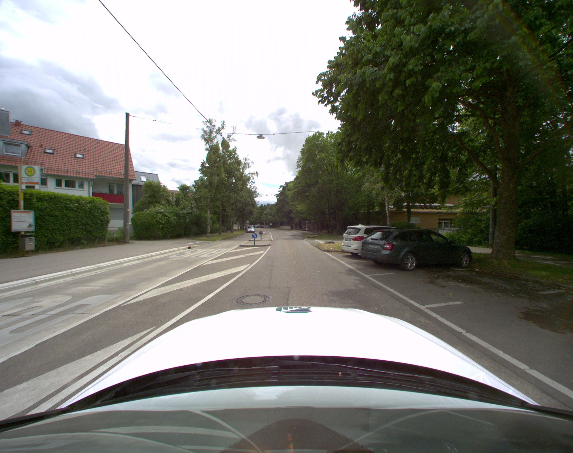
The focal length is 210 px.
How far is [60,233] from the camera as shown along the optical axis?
11234 millimetres

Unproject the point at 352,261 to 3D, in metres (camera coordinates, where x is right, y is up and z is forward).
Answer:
(2.66, -1.54, 9.27)

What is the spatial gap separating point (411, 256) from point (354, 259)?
283cm

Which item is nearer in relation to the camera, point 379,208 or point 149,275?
point 149,275

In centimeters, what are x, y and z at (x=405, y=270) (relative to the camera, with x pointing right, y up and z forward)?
(397, -155, 739)

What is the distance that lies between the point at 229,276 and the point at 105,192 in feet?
85.8

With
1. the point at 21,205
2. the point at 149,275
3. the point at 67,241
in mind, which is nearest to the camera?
the point at 149,275

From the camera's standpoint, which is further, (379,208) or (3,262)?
(379,208)

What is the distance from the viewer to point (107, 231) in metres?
14.3

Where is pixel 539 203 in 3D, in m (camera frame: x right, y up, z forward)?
(15.54, 1.34, 13.39)

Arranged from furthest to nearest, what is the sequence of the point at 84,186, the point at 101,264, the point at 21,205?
the point at 84,186 → the point at 21,205 → the point at 101,264

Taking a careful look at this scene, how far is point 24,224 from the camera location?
932cm

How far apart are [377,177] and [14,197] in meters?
20.2

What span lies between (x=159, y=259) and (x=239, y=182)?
20188mm

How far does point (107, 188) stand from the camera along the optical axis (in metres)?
24.1

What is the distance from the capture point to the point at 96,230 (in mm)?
13468

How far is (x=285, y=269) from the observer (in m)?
7.48

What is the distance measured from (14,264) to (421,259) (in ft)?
47.7

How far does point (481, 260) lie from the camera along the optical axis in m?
8.49

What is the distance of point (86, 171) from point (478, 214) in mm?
35432

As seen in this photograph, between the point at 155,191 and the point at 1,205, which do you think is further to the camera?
the point at 155,191

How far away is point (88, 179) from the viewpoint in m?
21.3

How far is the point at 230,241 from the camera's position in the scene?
2140 cm
